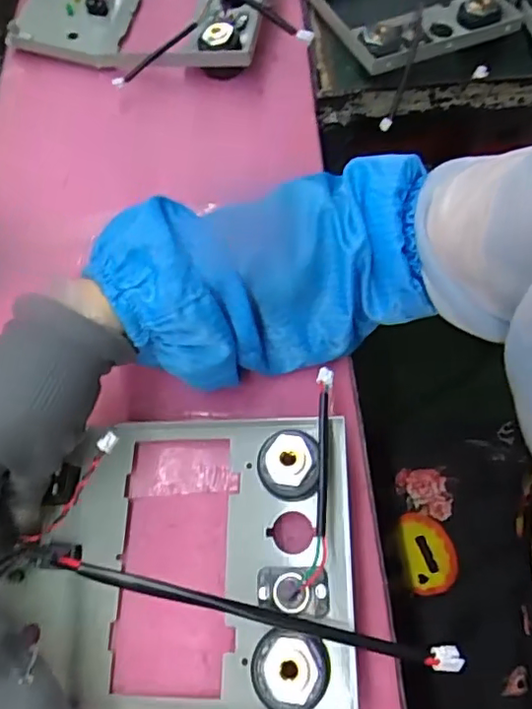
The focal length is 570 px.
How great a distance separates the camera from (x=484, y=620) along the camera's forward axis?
0.475m

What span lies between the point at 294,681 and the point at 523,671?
0.261 meters

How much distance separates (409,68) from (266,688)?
474 mm

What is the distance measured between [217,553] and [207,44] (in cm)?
41.0

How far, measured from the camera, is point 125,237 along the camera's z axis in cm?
29.9

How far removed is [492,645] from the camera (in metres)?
0.475

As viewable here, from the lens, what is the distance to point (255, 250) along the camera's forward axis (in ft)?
1.086

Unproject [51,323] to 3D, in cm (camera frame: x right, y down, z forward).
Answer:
(-10.4, -1.5, 27.7)

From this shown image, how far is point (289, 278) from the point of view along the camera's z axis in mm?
341

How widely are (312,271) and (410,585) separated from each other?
1.031ft

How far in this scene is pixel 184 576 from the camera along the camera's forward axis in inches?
13.17

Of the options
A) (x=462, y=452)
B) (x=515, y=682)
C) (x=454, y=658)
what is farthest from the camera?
(x=462, y=452)

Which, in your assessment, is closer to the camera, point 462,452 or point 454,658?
point 454,658

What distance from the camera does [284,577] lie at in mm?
310

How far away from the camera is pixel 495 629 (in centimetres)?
47.5

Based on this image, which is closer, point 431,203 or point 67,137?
point 431,203

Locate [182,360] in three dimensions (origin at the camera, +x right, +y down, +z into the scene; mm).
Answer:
(-47, 3, 320)

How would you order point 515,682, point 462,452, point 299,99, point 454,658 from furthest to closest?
1. point 462,452
2. point 299,99
3. point 515,682
4. point 454,658

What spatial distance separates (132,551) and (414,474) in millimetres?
289

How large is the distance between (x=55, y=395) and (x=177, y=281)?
81mm

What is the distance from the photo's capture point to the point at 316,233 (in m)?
0.336

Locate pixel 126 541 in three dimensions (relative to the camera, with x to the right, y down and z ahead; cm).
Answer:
(-8.2, 10.9, 34.2)

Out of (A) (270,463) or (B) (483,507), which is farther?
(B) (483,507)
